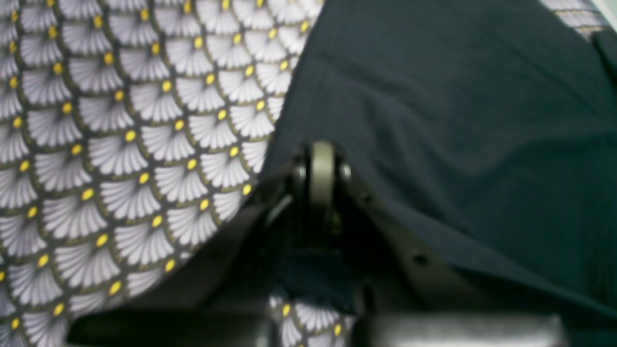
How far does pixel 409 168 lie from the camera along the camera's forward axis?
216 millimetres

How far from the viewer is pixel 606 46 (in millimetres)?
337

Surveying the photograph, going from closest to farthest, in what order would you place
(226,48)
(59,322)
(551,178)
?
(59,322) → (226,48) → (551,178)

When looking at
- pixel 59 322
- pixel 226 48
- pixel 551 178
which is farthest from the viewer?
pixel 551 178

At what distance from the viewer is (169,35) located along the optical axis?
18.1 centimetres

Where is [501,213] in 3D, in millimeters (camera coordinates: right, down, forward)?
(170, 33, 235)

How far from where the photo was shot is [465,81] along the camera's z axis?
253mm

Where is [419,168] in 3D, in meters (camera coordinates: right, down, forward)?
(0.089, -0.006, 0.219)

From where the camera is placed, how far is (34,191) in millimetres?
143

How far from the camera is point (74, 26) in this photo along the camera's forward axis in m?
0.17

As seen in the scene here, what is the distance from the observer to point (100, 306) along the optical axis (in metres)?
0.14

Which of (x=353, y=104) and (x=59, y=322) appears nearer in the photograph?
(x=59, y=322)

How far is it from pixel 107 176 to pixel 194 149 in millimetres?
51

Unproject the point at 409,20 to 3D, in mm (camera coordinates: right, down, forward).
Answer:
(92, -150, 249)

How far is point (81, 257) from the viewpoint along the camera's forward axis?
14.4 centimetres

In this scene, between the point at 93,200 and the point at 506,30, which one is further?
the point at 506,30

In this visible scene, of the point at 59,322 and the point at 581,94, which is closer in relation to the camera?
the point at 59,322

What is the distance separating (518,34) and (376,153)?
0.24 m

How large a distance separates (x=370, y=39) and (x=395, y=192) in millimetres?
137

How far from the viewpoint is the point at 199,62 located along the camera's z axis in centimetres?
18.5

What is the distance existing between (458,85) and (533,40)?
0.14m

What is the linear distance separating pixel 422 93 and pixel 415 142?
48 mm

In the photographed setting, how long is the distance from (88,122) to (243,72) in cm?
10.2
